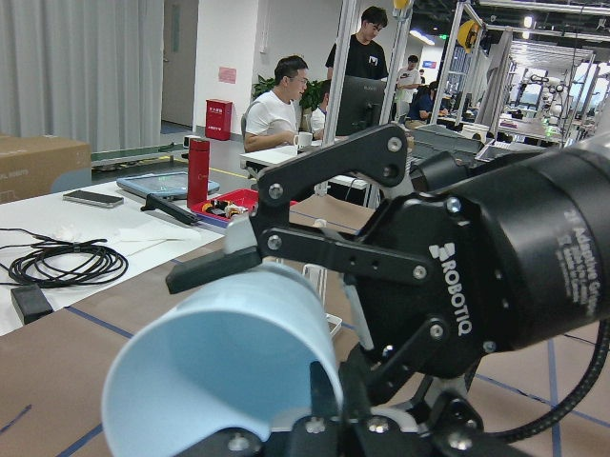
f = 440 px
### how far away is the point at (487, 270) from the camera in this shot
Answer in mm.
174 millimeters

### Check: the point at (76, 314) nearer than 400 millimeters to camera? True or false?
false

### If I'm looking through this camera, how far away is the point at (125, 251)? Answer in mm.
1079 millimeters

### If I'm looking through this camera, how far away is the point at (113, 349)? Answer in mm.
624 millimeters

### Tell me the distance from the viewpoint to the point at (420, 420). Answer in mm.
200 millimeters

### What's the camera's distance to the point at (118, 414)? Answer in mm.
146 millimeters

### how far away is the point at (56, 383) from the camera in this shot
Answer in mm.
548 millimeters

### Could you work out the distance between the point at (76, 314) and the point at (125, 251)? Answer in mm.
409 millimeters

